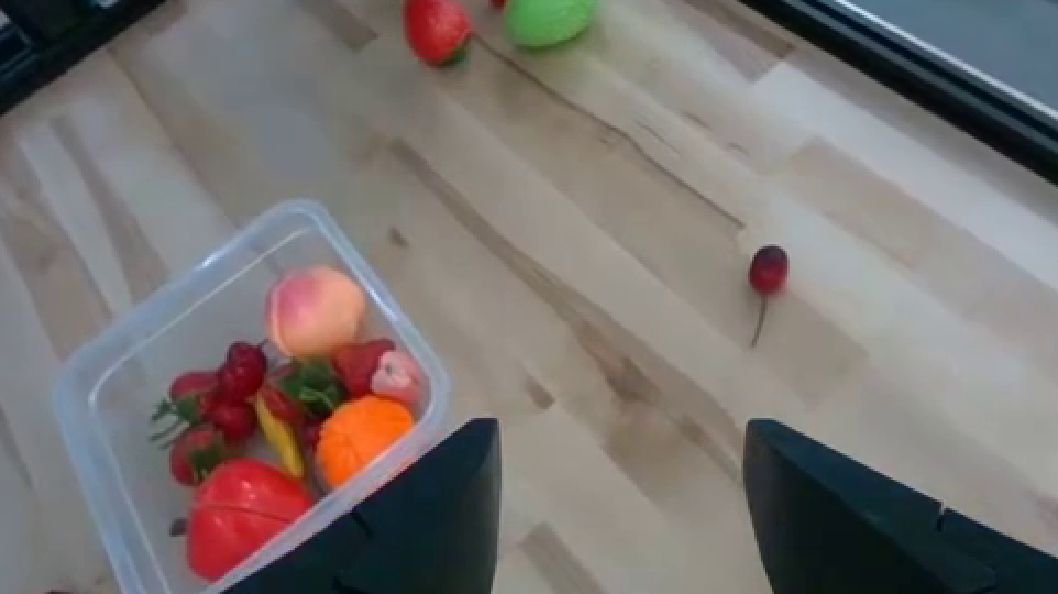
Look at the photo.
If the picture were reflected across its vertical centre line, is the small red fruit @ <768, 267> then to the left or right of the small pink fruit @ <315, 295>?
left
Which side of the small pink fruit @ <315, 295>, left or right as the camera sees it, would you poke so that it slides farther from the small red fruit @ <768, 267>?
right
